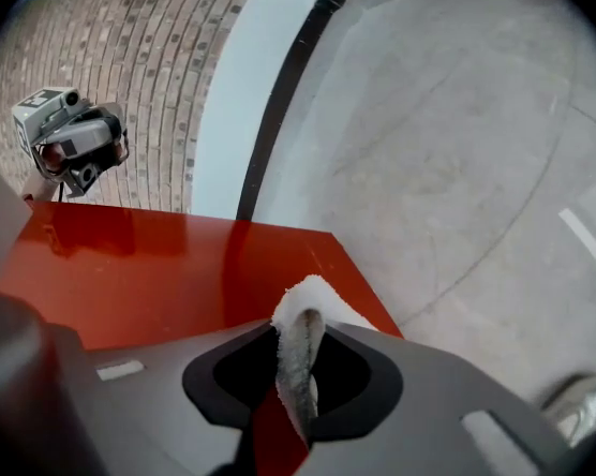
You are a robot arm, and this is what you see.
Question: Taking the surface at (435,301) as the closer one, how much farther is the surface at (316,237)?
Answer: The depth gap between the surface at (435,301) and the farther surface at (316,237) is 0.104 meters.

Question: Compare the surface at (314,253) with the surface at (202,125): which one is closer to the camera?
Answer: Of the surface at (202,125) and the surface at (314,253), the one nearer the lens is the surface at (314,253).

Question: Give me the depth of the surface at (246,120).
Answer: The distance between the camera and the surface at (246,120) comes out to 0.597 meters.

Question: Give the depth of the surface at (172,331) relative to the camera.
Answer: From where the picture was taken, the surface at (172,331) is about 0.087 meters away.

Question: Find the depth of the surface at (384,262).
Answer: Along the camera's viewing axis, the surface at (384,262) is 0.214 meters out.

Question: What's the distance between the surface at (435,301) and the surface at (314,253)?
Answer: The distance of the surface at (435,301) from the surface at (314,253) is about 0.161 meters.

